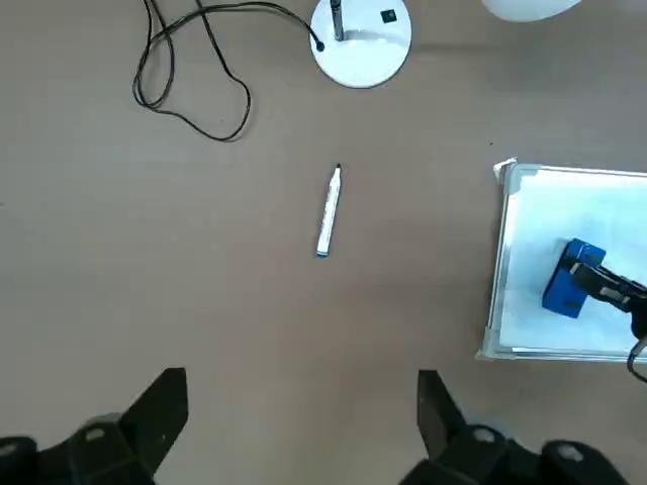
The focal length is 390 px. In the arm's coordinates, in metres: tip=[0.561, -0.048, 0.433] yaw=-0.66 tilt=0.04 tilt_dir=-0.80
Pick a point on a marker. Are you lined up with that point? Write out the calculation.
Marker: pixel (336, 181)
Going straight down, the gripper lands at: (314, 244)
Offset right in the image ≈ 0.032 m
Offset up in the image ≈ 0.092 m
Image right, in the arm's axes = (cos(yaw), sin(yaw)) = (cos(-0.66), sin(-0.66)) = (0.790, -0.613)
Image up, in the arm's axes = (-sin(yaw), cos(yaw)) = (0.613, 0.790)
Move = offset right · image right + offset up · image up = 0.032 · (0.790, -0.613) + 0.092 · (0.613, 0.790) = (0.082, 0.053) m
Target = tip + move = (0.561, -0.048) + (0.082, 0.053) = (0.643, 0.005) m
Length of the move = √(0.082² + 0.053²) = 0.098 m
Lined up (within 0.02 m)? 0.098 ≥ 0.02, so no
